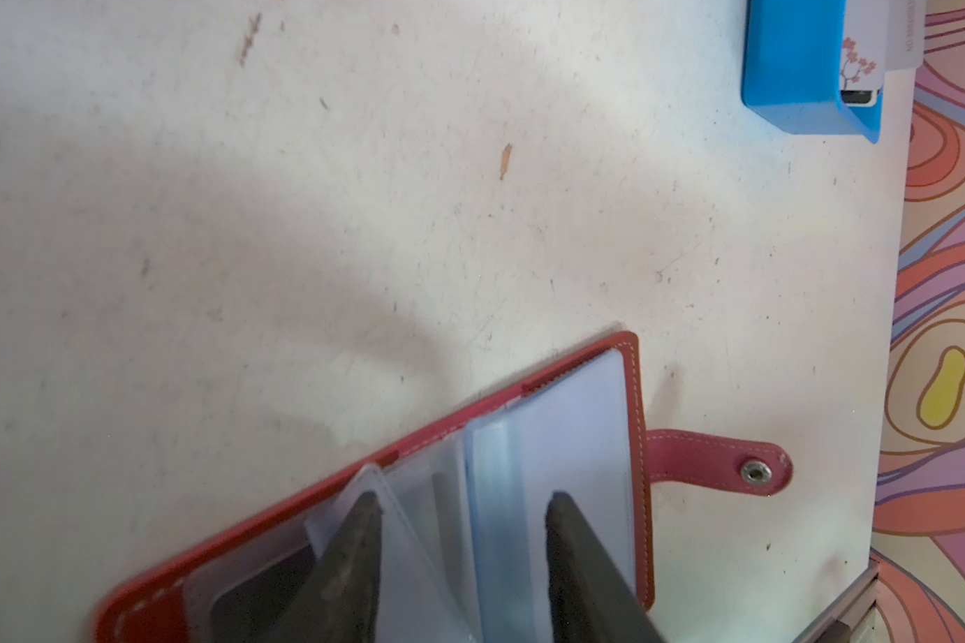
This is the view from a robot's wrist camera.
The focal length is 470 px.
If the photo were mistakenly rotated 180 degrees and then flipped left-to-right, which side of centre would the strap at pixel column 703, row 460 be on, left or right? right
Would the card holder at pixel column 181, row 623 be left of centre in a horizontally flipped copy of this image? no
